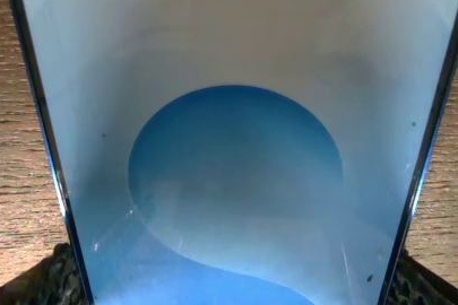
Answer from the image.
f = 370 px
Q: What up/down adjustment of the end effector, in its own frame, centers it on the phone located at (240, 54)? Give it in cm. Number only. Positive means down.
A: -5.8
